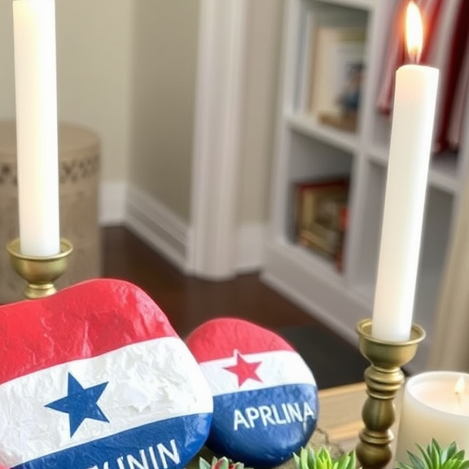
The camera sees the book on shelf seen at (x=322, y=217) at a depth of 4385 mm.
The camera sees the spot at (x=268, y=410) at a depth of 1995 mm.
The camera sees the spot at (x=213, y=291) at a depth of 4463 mm.
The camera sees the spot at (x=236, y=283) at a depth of 4528 mm.
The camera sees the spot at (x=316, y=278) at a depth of 4293 mm.
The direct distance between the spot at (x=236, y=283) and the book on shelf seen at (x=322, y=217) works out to 293 mm.
